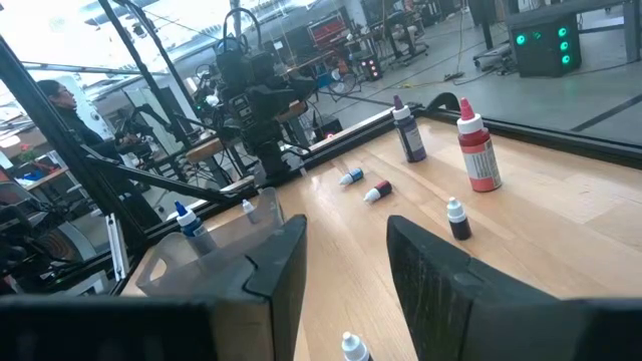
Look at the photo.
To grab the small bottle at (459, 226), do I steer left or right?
right
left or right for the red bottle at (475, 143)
right
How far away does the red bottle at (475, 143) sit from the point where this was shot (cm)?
38.1
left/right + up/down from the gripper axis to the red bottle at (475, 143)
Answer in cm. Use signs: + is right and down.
(17.2, 3.8)
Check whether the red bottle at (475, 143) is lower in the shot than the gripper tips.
no
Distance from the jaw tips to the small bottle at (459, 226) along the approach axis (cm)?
20.7
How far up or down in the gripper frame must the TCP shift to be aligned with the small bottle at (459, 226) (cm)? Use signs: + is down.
10.9
